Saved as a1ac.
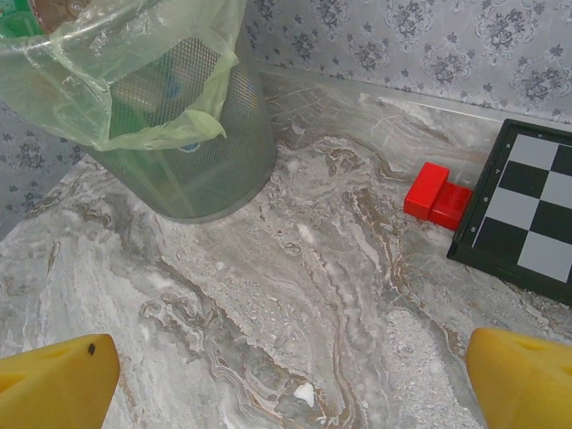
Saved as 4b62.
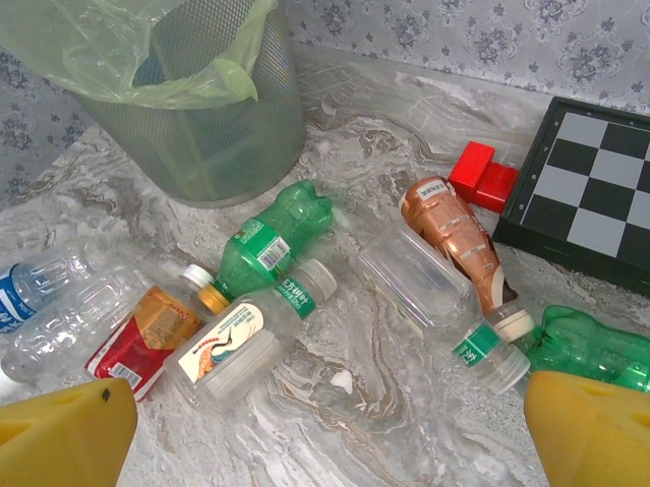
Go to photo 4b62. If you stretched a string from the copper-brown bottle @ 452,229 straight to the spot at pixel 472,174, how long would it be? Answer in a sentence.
It comes to 9.5 centimetres.
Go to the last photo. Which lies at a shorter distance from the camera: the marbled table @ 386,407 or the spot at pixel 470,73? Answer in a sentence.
That would be the marbled table @ 386,407.
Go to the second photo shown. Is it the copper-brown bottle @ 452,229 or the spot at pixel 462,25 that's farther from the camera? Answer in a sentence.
The spot at pixel 462,25 is further.
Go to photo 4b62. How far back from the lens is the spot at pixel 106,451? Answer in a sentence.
Its depth is about 8.3 centimetres.
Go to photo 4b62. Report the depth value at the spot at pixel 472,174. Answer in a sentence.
It's roughly 41.7 centimetres from the lens.
